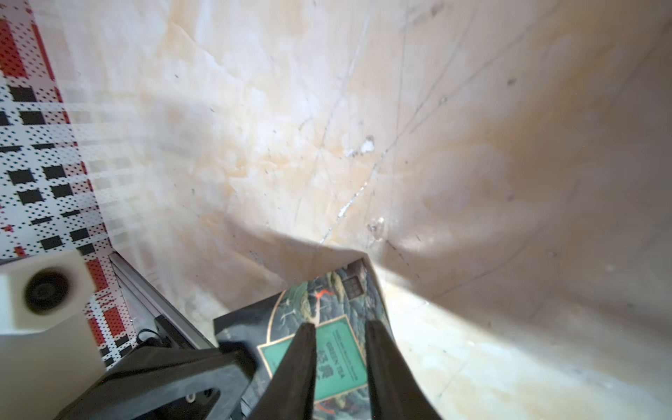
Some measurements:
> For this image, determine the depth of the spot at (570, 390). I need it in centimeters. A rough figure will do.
8
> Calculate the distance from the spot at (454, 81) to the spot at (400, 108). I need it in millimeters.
19
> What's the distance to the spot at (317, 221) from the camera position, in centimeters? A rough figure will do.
13
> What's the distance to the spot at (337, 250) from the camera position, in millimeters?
128
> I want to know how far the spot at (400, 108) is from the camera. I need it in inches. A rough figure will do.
4
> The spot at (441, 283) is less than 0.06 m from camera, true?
no
